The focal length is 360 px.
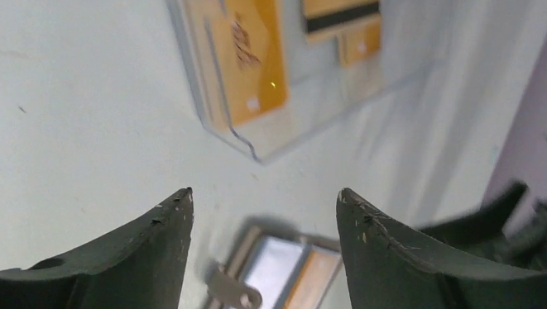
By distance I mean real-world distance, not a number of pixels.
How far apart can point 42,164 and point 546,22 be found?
719 mm

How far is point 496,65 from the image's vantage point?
0.506 m

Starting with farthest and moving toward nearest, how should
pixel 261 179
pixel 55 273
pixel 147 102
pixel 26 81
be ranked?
pixel 261 179 → pixel 147 102 → pixel 26 81 → pixel 55 273

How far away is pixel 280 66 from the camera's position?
0.848 ft

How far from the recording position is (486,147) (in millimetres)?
589

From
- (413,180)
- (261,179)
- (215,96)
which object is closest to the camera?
(215,96)

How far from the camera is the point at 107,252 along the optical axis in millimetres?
83

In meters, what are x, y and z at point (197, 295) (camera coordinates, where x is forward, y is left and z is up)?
(0.288, 0.062, -0.115)

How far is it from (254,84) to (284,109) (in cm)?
3.9

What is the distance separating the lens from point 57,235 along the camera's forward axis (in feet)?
0.665

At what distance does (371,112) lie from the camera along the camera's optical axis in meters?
0.354

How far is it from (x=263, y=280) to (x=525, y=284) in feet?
0.960

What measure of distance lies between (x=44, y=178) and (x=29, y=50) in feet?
0.220

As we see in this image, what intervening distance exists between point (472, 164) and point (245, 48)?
1.594 feet

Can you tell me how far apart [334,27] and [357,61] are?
4.5 cm

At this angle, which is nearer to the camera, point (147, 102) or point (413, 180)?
point (147, 102)

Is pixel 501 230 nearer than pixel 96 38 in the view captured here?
No

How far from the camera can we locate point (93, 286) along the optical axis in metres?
0.065

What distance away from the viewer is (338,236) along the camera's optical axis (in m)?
0.391

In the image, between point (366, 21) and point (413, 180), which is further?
point (413, 180)

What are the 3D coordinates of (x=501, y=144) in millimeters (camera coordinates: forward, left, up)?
(633, -405, 18)

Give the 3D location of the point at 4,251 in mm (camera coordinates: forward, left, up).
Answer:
(188, 145, -52)

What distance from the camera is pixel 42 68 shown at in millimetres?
172
